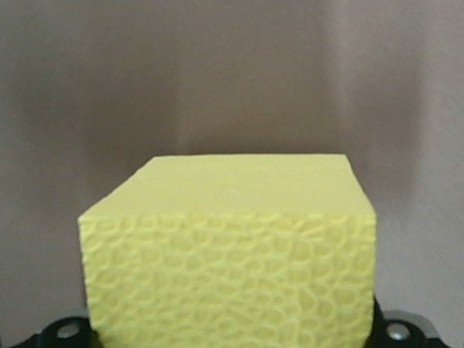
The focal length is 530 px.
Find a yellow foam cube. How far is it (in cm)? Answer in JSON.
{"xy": [228, 265], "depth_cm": 10.5}
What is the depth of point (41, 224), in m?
0.177
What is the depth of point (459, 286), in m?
0.179
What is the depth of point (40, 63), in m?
0.169
